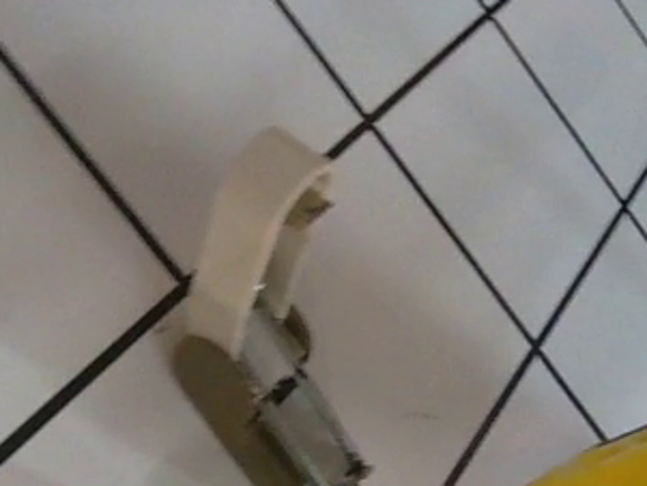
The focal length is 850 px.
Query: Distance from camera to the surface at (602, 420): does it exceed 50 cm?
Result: No
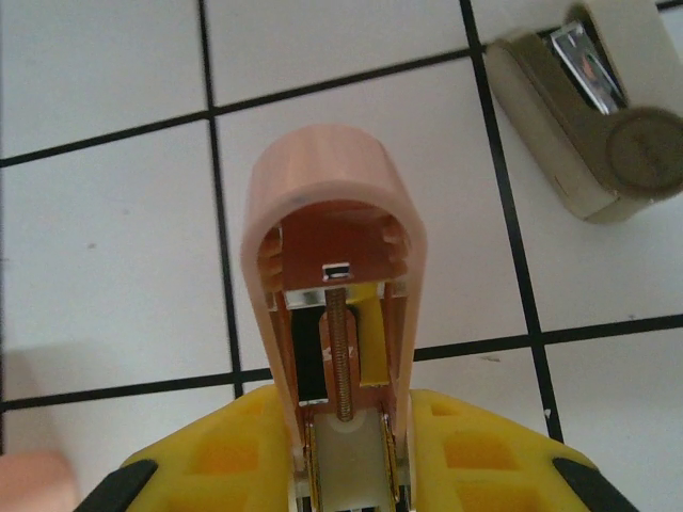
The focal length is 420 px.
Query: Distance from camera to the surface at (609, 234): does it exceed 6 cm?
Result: Yes
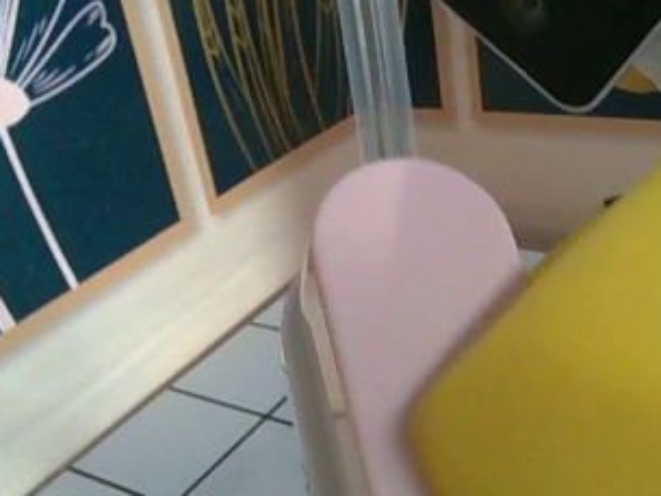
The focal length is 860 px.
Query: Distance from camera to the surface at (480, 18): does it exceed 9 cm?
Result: Yes
